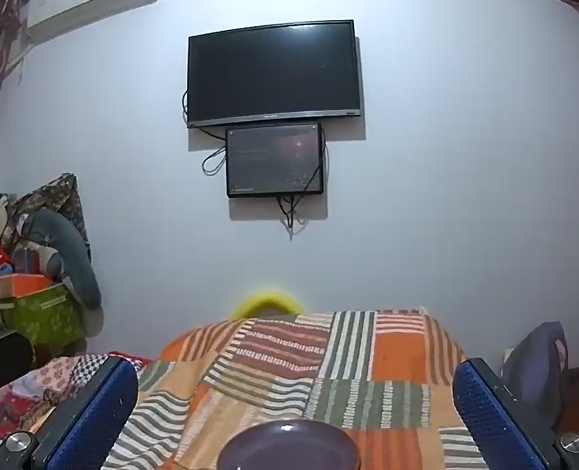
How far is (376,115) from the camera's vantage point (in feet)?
4.884

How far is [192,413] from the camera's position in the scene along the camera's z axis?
54.8cm

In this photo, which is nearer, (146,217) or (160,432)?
(160,432)

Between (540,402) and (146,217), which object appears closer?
(540,402)

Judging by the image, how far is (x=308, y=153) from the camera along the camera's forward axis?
1463 millimetres

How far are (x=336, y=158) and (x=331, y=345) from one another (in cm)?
92.1

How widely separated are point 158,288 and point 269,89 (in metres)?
1.019

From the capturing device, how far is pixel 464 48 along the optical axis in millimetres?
1409

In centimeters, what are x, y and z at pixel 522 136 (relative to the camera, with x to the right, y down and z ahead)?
(102.9, -45.4, 141.0)

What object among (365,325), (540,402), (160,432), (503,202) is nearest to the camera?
(160,432)

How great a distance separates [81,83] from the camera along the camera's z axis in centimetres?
164.2

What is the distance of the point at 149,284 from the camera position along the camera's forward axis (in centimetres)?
167.5

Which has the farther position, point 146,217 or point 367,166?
point 146,217

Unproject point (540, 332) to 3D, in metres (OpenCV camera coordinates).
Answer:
(1.056, 0.394, 1.288)

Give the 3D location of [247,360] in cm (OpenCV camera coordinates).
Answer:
(-8.5, 25.1, 72.7)

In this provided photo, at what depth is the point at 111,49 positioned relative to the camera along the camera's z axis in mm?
1610

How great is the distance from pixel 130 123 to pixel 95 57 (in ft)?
1.565

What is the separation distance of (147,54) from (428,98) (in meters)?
1.314

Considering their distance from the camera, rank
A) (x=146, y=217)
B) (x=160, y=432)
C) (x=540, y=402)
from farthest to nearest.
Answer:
1. (x=146, y=217)
2. (x=540, y=402)
3. (x=160, y=432)

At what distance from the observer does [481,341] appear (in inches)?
59.41

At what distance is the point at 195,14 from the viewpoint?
1543mm

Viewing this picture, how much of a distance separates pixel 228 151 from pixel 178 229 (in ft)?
1.366

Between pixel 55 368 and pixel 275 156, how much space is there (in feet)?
3.742
